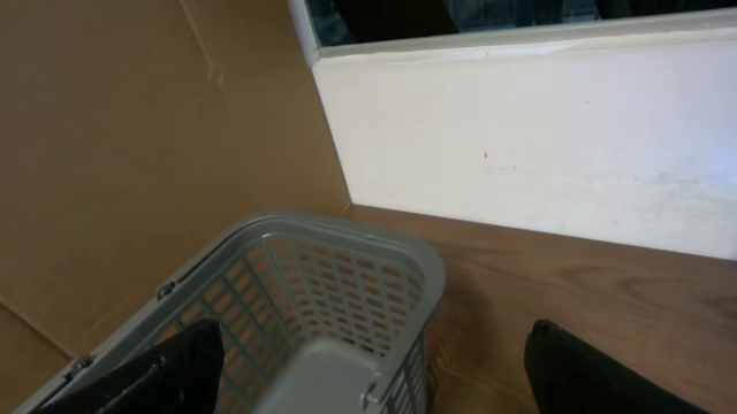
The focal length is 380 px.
Which is the far one, pixel [152, 374] or pixel [455, 350]? Answer in a sentence.
=> Of pixel [152, 374] and pixel [455, 350], the one with the larger depth is pixel [455, 350].
Which lies at a shorter distance from the camera: pixel [84, 207] or pixel [433, 121]? Answer in a sentence.
=> In this photo, of pixel [84, 207] and pixel [433, 121], the one closer to the camera is pixel [84, 207].
Which sits closer to the camera, pixel [578, 75] or pixel [335, 68], in this frame? Answer in a sentence.
=> Between pixel [578, 75] and pixel [335, 68], the one closer to the camera is pixel [578, 75].
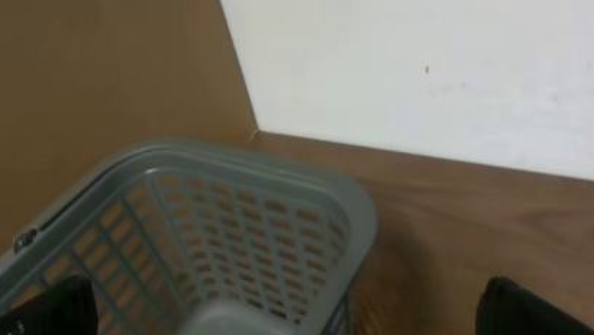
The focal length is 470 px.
Which is the far one, pixel [586, 196] or pixel [181, 160]? Answer in a sentence.
=> Of pixel [586, 196] and pixel [181, 160], the one with the larger depth is pixel [586, 196].
Which lies at a shorter distance from the camera: pixel [529, 70] or pixel [494, 286]? Answer in a sentence.
=> In this photo, of pixel [529, 70] and pixel [494, 286], the one closer to the camera is pixel [494, 286].
Which sits closer to the camera, pixel [494, 242] or pixel [129, 234], in this frame? Answer in a sentence.
=> Between pixel [494, 242] and pixel [129, 234], the one closer to the camera is pixel [129, 234].
